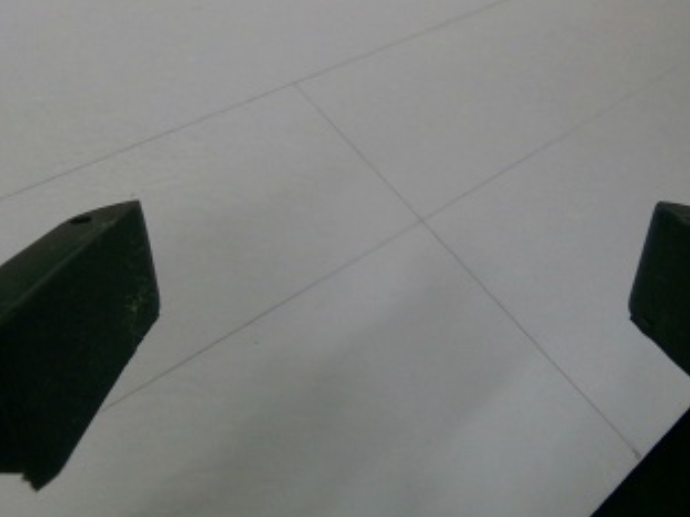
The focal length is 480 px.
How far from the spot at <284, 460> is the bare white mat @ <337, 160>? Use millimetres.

118 mm

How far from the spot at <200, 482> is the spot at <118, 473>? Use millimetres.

23 mm

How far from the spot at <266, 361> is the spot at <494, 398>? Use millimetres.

75 mm

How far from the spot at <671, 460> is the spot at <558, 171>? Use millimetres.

119 mm

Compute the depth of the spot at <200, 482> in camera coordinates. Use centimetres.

13.6 cm

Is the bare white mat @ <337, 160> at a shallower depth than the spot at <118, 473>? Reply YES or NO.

NO

